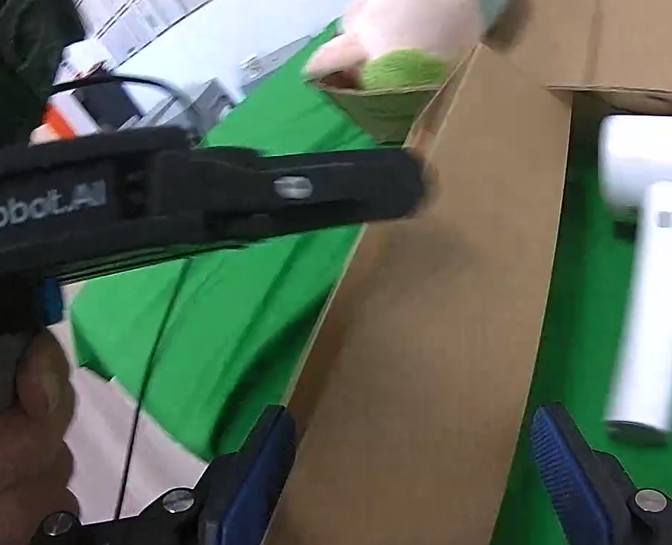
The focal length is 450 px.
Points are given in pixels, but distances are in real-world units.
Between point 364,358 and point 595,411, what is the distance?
0.366 ft

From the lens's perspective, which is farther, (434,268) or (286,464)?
(434,268)

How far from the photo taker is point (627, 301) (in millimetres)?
182

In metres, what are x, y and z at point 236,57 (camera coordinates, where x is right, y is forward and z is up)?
(-0.597, 2.279, 1.202)

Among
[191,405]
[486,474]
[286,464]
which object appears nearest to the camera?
[286,464]

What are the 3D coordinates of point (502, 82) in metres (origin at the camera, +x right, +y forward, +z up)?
(0.073, 0.182, 0.088)

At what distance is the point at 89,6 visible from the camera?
2.525m

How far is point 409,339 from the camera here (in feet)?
0.430

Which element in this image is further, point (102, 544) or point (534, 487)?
point (534, 487)

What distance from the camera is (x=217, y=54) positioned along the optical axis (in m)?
2.341

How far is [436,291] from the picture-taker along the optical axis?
0.456 ft

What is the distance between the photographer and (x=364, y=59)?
25.9cm

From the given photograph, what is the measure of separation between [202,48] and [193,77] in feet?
1.007

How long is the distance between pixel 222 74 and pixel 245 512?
2.767m

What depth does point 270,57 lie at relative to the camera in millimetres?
2122

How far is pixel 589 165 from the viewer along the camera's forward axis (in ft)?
0.796

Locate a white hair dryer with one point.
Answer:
[659, 240]

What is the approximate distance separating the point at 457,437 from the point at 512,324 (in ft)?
0.148
